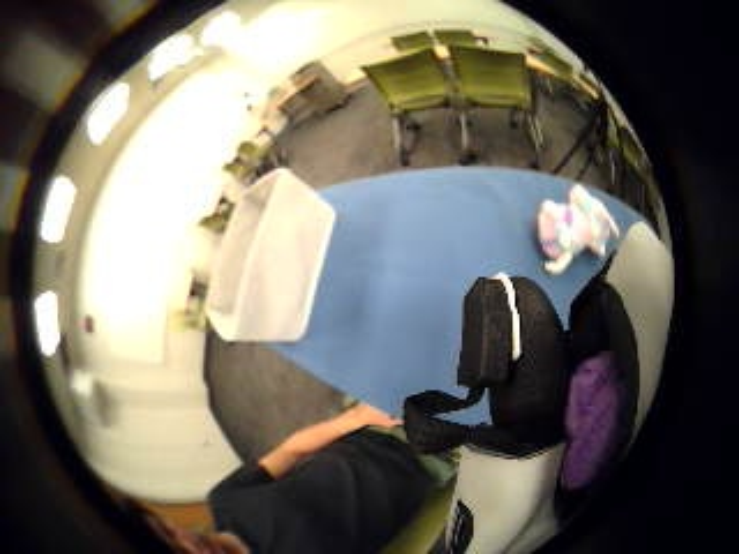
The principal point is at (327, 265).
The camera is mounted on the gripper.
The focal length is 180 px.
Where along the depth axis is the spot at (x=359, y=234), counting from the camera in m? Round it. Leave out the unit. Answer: 0.4
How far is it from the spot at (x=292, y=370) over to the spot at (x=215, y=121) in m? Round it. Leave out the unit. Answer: 3.7
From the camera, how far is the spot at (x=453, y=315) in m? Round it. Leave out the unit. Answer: 0.2
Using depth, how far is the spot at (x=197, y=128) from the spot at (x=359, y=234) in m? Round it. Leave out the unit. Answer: 3.3
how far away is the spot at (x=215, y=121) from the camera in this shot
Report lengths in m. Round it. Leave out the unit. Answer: 2.1
